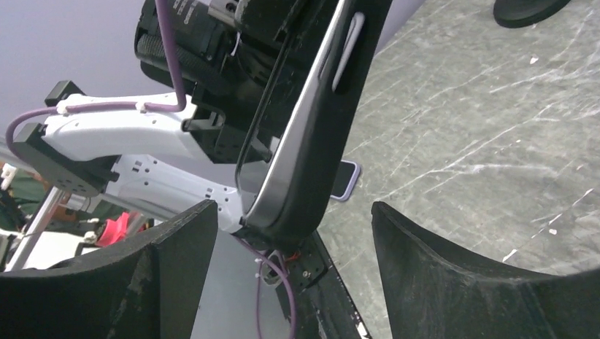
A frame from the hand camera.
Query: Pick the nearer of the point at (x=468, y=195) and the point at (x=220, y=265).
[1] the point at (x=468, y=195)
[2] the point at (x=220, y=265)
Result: 1
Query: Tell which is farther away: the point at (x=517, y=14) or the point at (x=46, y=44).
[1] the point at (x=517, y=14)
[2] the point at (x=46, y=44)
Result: 2
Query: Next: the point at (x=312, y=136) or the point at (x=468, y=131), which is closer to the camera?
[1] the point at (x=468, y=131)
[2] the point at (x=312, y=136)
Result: 2
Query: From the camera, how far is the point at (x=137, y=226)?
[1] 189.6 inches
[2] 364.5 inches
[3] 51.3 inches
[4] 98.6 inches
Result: 3
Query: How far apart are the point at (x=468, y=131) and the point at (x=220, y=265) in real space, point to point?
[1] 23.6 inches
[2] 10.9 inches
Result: 1
